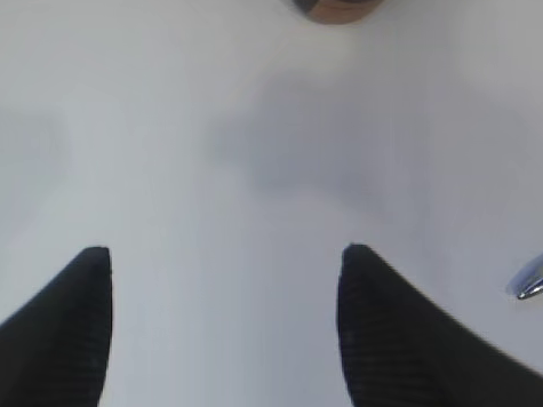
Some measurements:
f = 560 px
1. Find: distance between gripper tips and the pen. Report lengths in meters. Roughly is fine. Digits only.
0.25
